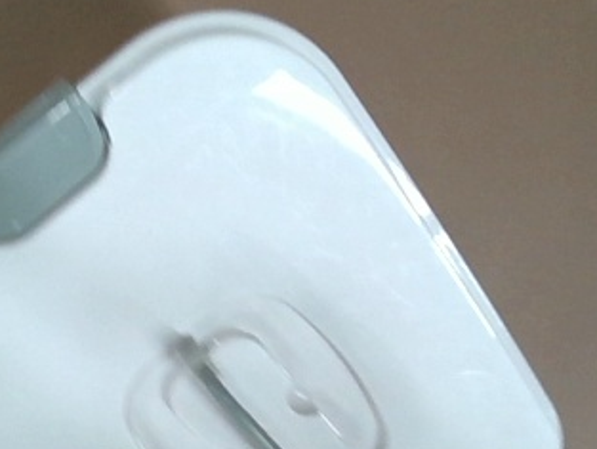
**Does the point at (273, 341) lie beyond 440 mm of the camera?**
no

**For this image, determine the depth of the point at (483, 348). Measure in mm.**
It's 357 mm away.

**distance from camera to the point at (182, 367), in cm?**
Close to 31.2 cm.

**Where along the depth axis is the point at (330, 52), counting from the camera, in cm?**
That's 45.9 cm.

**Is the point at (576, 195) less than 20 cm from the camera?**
no

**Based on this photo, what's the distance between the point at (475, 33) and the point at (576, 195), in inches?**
Straight line: 5.6 in.

